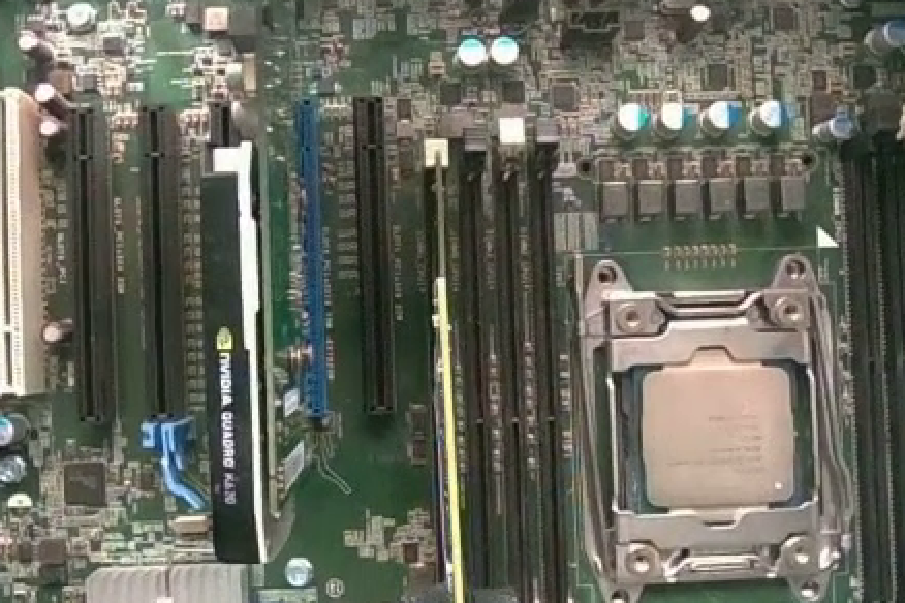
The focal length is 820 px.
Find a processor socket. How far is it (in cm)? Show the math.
Position in the image: (720, 434)
Opposite edges: (707, 291), (719, 578)
Size in pixels = sqrt((719 - 707)**2 + (578 - 291)**2) = 287 px
Physical size ~ 8.3 cm
Distance = focal length * physical size / size in pixels = 820 * 8.3 / 287 = 23.7 cm
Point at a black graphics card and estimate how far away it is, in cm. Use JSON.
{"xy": [236, 350], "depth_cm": 17.0}
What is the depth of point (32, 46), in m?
0.229
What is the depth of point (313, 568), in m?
0.239
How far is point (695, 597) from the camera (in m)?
0.239
